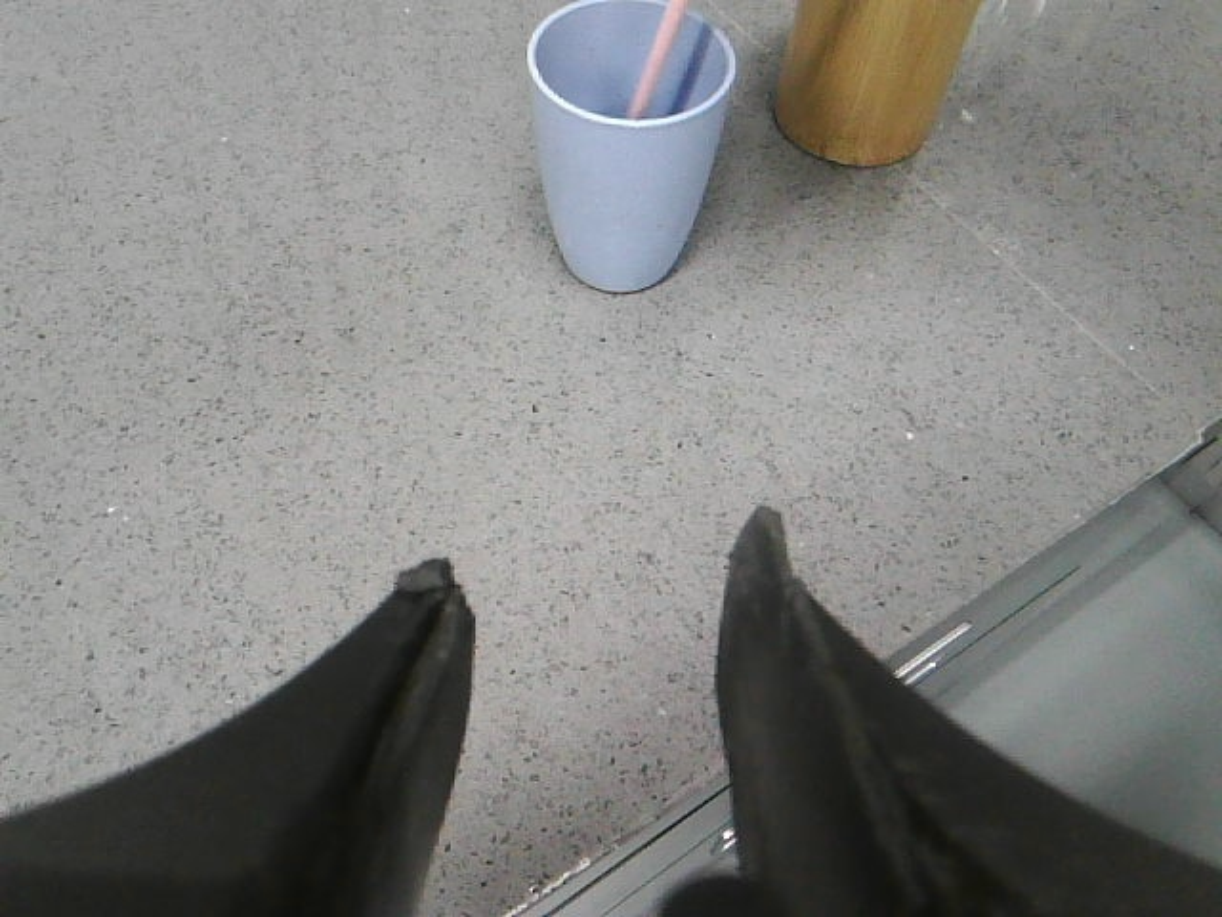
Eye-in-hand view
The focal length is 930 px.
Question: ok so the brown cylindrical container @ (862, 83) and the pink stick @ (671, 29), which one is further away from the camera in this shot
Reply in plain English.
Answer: When the brown cylindrical container @ (862, 83) and the pink stick @ (671, 29) are compared by camera distance, the farther is the brown cylindrical container.

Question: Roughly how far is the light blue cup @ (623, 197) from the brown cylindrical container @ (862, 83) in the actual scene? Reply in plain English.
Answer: The real-world distance between the light blue cup @ (623, 197) and the brown cylindrical container @ (862, 83) is approximately 16cm.

